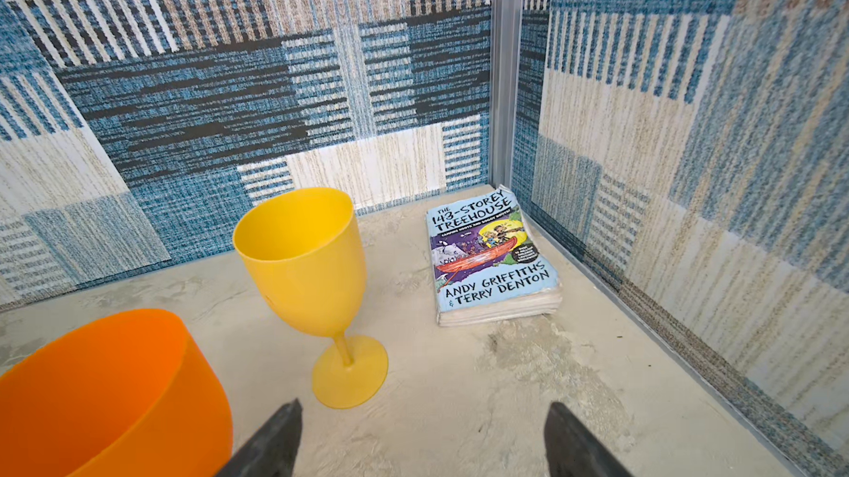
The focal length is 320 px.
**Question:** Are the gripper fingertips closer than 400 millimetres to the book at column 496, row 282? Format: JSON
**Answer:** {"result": true}

